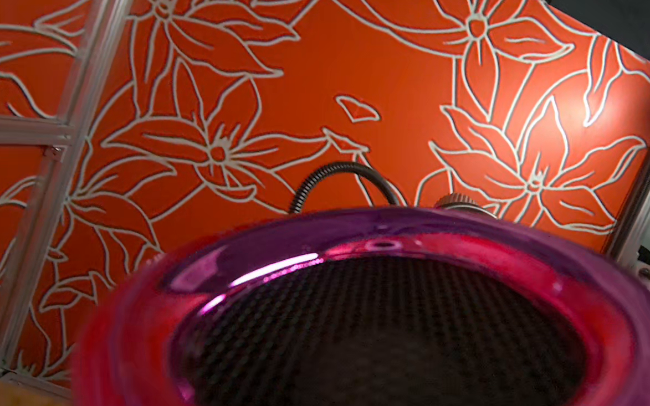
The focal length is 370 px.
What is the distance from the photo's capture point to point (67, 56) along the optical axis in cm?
66.4

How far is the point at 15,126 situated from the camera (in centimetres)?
59.3

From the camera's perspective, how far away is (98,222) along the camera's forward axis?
746 millimetres

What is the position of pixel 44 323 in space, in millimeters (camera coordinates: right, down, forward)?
(-509, 210, 775)

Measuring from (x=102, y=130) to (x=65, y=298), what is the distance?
299mm

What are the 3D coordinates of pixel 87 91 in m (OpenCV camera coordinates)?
(-0.394, -0.178, 0.700)

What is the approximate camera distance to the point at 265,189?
71.7cm

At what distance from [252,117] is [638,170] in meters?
0.754

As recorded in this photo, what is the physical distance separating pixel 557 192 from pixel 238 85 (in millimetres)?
633

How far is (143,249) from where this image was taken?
29.37 inches

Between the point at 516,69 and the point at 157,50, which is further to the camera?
the point at 157,50

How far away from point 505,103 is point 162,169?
64.4 cm

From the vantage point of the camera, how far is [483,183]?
0.684 meters

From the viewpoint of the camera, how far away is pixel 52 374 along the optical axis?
786 mm

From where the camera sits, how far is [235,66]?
27.37 inches

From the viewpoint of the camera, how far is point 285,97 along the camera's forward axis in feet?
2.280

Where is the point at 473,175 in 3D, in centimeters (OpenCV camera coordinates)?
(28.9, -4.9, 68.4)

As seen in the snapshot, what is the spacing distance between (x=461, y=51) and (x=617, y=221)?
44.8cm

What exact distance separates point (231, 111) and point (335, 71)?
0.656 feet

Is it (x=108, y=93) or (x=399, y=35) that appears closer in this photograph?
(x=399, y=35)
